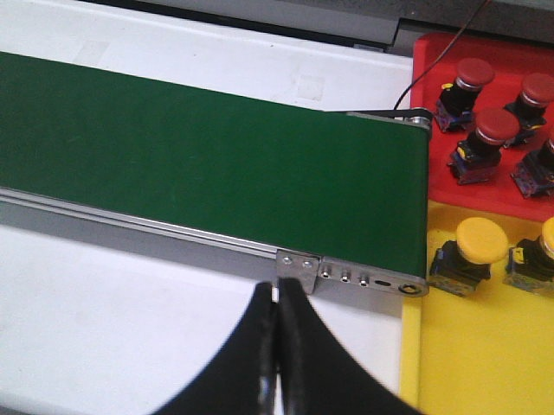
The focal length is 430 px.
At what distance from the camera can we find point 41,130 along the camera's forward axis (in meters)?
0.372

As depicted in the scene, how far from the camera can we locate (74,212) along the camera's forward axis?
13.36 inches

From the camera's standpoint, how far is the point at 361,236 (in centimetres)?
32.5

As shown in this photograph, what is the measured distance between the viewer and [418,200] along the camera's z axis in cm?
34.5

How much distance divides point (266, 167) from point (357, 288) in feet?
0.437

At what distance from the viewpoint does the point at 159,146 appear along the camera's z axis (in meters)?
0.367

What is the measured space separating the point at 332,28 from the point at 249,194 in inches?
12.48

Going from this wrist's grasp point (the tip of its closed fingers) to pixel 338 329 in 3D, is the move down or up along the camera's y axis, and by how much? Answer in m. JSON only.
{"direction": "down", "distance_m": 0.078}

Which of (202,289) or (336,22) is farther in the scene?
(336,22)

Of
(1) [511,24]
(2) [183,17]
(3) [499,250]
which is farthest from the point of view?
(2) [183,17]

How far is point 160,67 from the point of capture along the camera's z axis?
1.738 feet

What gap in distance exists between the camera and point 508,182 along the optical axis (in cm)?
43.9

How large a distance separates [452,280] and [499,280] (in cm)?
5.8

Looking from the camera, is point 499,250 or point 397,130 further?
point 397,130

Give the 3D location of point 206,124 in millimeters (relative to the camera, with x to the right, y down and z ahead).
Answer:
(-61, -66, 383)

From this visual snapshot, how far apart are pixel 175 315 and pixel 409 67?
408mm

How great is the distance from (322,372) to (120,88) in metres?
0.389

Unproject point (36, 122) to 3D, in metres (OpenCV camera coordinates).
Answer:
(-0.209, -0.066, 0.378)

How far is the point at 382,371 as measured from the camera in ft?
1.107

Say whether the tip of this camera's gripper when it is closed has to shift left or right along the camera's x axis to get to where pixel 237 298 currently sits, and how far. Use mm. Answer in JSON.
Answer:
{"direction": "left", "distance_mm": 35}

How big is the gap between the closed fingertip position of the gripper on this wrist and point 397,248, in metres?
0.222

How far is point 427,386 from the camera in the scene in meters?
0.331

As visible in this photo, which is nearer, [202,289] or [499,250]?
[499,250]

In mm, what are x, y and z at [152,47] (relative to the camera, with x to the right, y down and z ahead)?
(-156, -193, 551)

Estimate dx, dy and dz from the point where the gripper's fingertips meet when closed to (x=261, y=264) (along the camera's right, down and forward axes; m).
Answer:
(-0.014, 0.029, 0.267)

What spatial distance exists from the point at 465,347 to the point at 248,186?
0.718ft

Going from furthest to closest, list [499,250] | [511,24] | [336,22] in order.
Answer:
[336,22] > [511,24] > [499,250]
